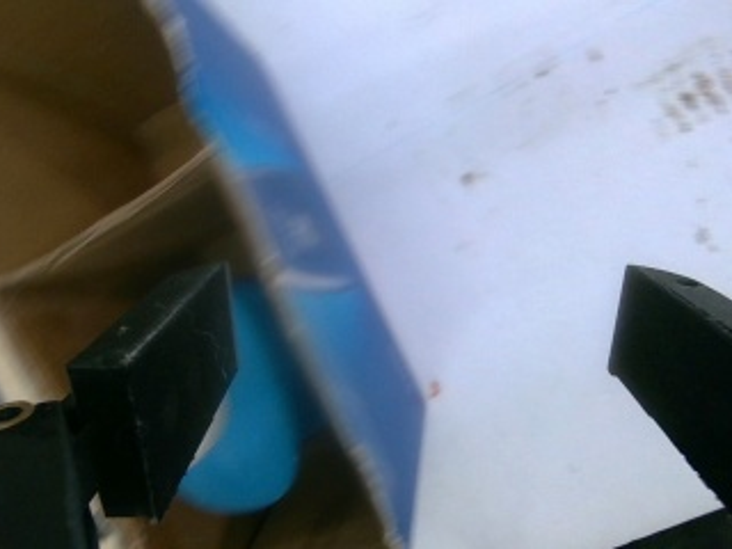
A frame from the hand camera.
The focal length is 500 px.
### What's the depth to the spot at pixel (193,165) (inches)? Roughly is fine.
6

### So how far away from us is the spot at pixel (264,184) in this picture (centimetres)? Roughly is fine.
19

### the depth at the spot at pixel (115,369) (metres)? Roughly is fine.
0.07

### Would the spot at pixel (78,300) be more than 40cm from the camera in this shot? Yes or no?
no

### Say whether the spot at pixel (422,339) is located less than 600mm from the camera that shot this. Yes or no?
yes

